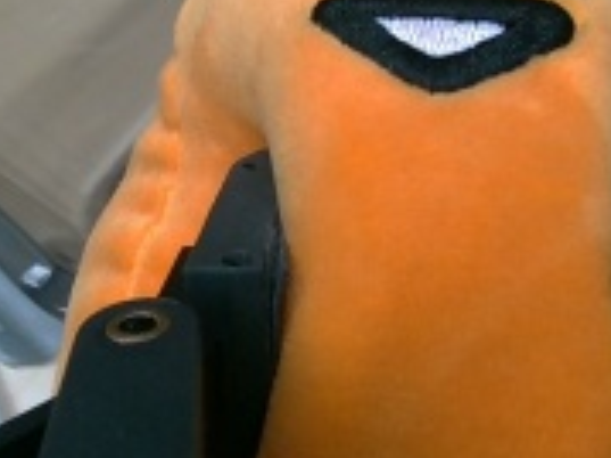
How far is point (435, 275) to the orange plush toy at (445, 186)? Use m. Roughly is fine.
0.01 m.
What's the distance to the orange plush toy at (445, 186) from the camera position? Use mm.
82 mm.
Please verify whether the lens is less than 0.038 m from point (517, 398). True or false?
False.
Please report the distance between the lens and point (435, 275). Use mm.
79 mm.
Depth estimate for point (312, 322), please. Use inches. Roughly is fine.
3 in.
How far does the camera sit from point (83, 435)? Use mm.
60 mm.
